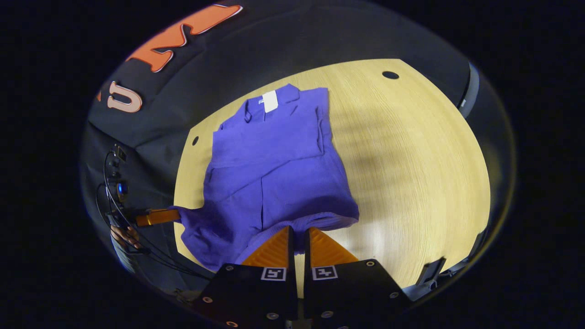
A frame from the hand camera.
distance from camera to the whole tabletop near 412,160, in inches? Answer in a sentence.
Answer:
Looking through the camera, the whole tabletop near 412,160 is about 8.1 in away.
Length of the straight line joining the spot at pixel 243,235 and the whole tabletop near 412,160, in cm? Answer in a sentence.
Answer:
The distance from the spot at pixel 243,235 to the whole tabletop near 412,160 is 37.9 cm.
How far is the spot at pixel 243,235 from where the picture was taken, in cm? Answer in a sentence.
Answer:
The z-distance from the camera to the spot at pixel 243,235 is 27.7 cm.
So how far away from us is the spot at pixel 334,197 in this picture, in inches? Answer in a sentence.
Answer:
Along the camera's viewing axis, the spot at pixel 334,197 is 9.4 in out.
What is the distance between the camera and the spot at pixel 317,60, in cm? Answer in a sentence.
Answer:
From the viewpoint of this photo, the spot at pixel 317,60 is 37.1 cm away.
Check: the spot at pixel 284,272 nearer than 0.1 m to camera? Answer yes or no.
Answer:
yes
